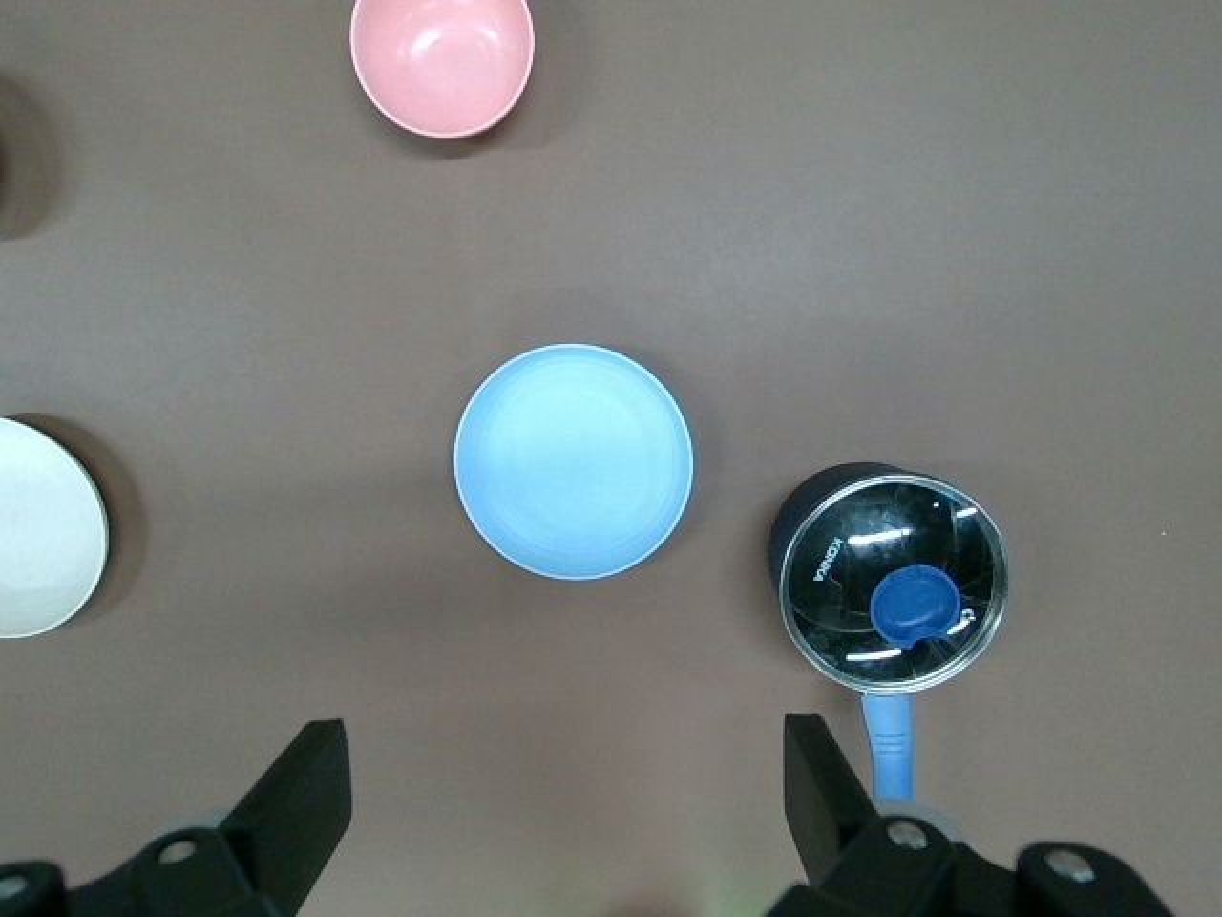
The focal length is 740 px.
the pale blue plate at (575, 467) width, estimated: 20.0 centimeters
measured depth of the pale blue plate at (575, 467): 64.1 centimeters
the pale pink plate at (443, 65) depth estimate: 58.8 centimeters
